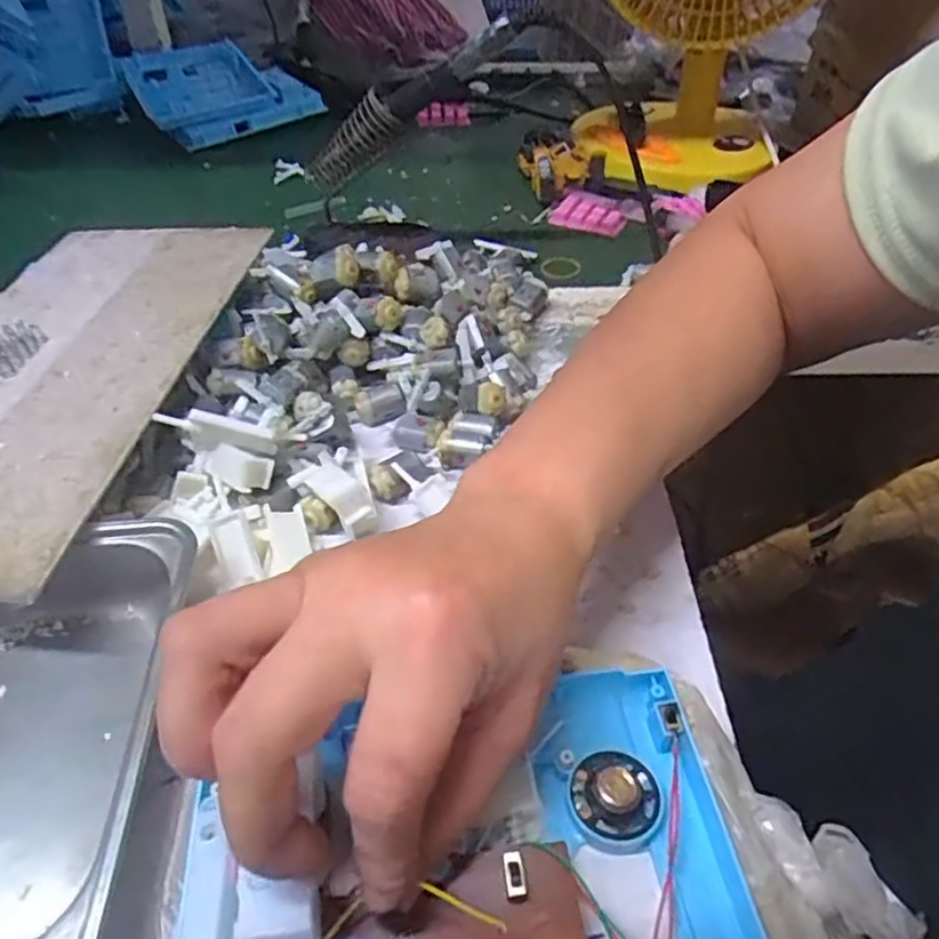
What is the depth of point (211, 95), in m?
0.768
